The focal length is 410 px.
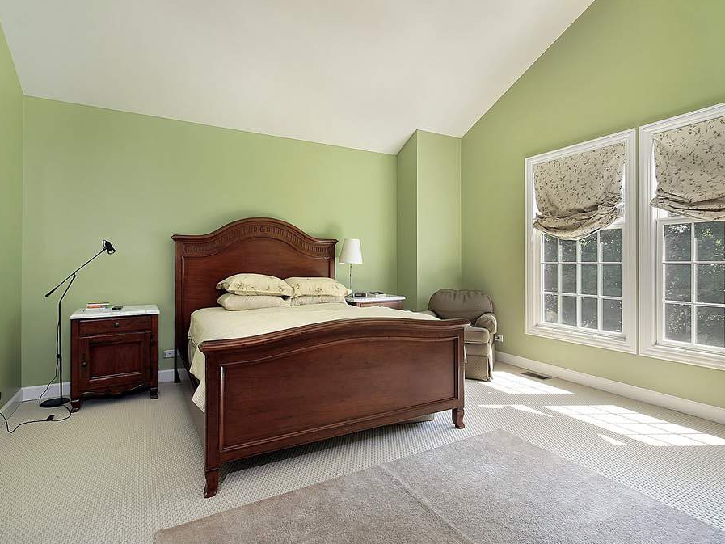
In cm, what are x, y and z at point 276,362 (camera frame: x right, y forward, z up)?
(-45, 215, -48)

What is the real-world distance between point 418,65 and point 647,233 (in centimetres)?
252

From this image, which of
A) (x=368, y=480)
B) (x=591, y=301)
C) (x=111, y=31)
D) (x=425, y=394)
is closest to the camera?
(x=368, y=480)

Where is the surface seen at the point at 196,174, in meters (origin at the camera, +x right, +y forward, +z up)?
(-1.62, 4.02, 0.96)

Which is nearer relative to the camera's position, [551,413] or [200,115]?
[551,413]

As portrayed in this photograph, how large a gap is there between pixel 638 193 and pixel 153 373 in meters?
4.23

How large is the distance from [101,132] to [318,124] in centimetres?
200

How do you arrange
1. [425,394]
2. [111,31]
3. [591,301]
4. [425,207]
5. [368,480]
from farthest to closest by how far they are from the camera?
[425,207] > [591,301] > [111,31] > [425,394] > [368,480]

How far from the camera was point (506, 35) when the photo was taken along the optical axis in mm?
3717

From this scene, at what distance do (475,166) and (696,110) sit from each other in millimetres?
2207

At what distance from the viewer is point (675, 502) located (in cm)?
187

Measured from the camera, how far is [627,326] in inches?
133

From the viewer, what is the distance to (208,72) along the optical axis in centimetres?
358

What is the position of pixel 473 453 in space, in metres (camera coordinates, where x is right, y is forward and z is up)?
(0.65, 2.38, -1.07)

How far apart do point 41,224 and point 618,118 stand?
16.2 ft

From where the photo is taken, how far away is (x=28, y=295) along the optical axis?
3425 millimetres

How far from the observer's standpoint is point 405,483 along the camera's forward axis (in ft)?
6.69

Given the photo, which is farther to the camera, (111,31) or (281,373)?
(111,31)

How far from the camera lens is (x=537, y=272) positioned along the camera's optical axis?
13.7 feet

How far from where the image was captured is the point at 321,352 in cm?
227

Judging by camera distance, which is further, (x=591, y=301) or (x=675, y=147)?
(x=591, y=301)

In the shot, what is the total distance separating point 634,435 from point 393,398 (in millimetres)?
1616

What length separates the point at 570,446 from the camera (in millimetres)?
2455
